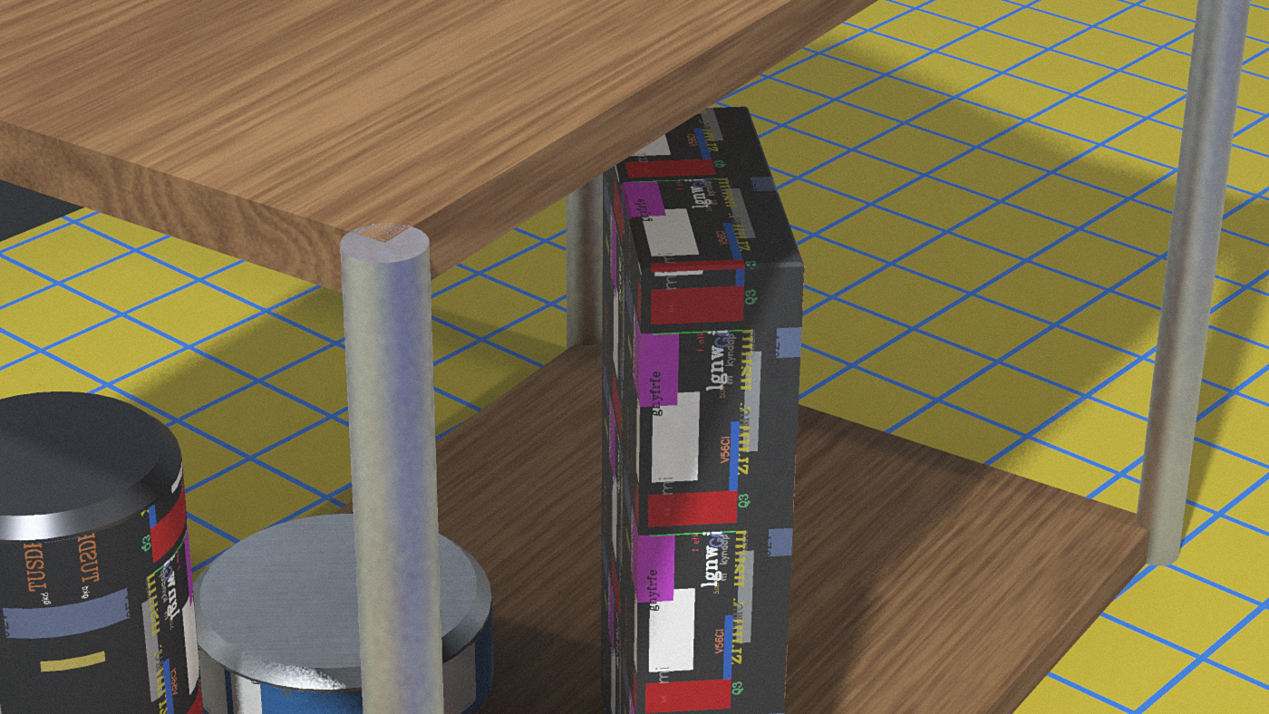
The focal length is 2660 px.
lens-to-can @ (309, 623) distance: 72.6 cm.
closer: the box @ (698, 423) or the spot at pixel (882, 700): The box @ (698, 423).
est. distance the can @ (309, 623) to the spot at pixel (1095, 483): 29.1 cm.
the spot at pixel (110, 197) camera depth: 47.1 cm.
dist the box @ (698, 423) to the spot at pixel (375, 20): 14.0 cm.
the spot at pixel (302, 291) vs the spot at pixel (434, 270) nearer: The spot at pixel (434, 270).
